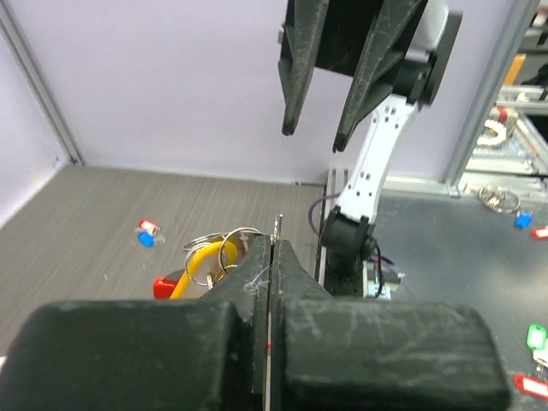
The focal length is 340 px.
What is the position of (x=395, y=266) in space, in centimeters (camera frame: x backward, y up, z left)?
(-63.5, -11.3, -22.9)

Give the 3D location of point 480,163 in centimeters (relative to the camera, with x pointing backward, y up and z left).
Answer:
(-85.8, 11.2, -53.4)

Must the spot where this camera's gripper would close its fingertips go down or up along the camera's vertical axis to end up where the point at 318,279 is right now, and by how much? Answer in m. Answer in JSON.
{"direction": "down", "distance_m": 0.116}

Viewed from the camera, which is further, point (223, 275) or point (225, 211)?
point (225, 211)

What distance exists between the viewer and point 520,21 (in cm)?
56.7

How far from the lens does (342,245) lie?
52.4 centimetres

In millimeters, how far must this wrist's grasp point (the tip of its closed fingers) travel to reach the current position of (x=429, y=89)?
435

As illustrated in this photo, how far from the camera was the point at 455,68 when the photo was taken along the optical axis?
0.647m

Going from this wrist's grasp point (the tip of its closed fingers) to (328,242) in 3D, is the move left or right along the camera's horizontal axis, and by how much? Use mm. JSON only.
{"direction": "right", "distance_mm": 89}

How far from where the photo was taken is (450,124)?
0.725 meters

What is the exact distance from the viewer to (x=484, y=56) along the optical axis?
2.049ft

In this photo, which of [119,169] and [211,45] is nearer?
[211,45]

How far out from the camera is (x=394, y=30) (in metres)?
0.160

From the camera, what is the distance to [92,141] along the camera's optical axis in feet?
2.999

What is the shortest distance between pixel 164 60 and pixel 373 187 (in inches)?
21.03

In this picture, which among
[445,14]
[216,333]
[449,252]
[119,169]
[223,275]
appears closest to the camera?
[216,333]

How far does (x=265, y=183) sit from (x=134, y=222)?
314 millimetres

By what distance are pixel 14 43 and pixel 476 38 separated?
0.954m

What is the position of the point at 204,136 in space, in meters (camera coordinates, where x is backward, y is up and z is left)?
(-0.844, 0.178, 0.176)

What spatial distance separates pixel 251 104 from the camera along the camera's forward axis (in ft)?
2.514

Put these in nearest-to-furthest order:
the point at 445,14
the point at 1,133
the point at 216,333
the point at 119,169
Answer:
the point at 216,333
the point at 445,14
the point at 1,133
the point at 119,169

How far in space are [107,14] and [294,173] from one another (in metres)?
0.538

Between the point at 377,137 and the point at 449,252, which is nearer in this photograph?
the point at 377,137

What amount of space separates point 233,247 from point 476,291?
604 mm

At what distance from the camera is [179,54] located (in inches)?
28.12

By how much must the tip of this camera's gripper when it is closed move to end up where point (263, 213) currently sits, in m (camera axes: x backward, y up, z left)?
(-0.606, 0.003, 0.022)

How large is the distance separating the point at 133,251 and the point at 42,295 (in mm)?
172
